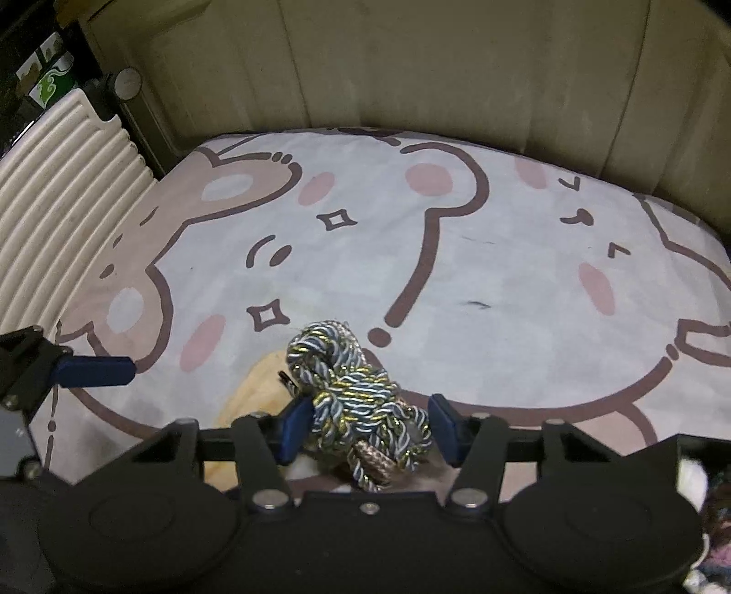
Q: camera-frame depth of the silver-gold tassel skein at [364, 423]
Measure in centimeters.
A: ~13.0 centimeters
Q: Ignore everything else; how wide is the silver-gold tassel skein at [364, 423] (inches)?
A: ~1.6 inches
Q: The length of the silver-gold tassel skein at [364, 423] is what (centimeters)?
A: ~7.4 centimeters
